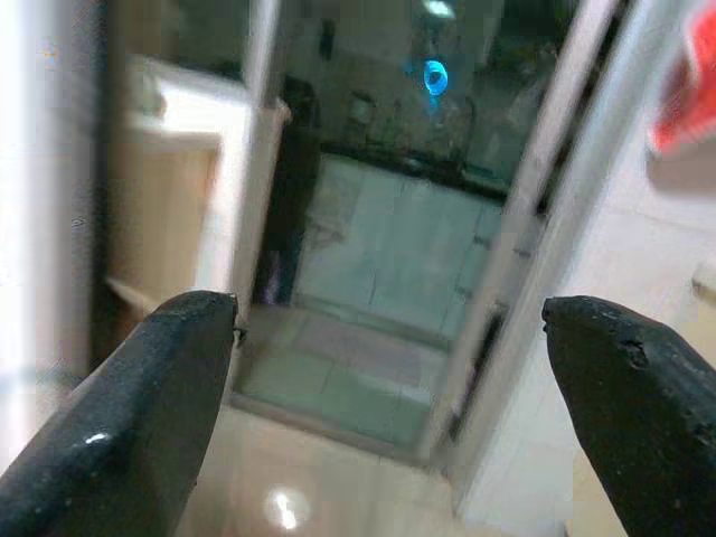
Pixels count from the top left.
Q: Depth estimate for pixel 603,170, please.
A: The depth is 81.3 centimeters.
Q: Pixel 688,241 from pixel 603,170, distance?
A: Roughly 19.1 centimeters in a straight line.
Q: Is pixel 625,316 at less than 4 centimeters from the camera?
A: no
